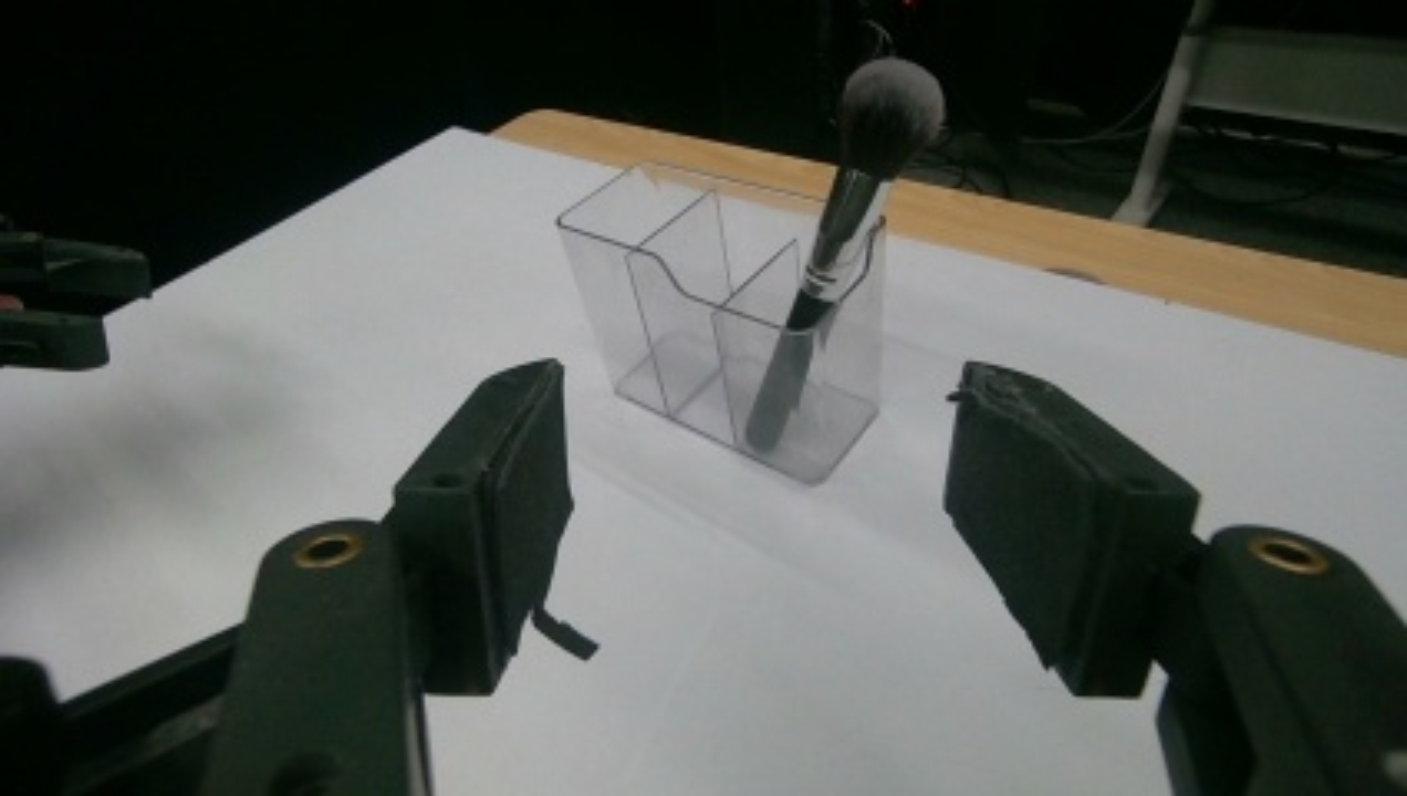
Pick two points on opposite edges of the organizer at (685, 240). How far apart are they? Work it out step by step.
Real size ≈ 13.7 cm
Edge pixels: (577, 287), (881, 357)
Size in pixels = √((881 − 577)² + (357 − 287)²) = 312 px
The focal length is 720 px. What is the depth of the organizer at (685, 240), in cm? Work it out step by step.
Depth = focal length × real size / size in pixels = 720 × 13.7 / 312 = 31.6 cm
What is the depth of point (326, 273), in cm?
51.3
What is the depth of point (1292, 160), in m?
1.639
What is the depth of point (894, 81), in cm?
23.5
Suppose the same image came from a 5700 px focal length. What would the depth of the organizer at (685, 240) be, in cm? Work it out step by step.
Depth = focal length × real size / size in pixels = 5700 × 13.7 / 312 = 250.3 cm
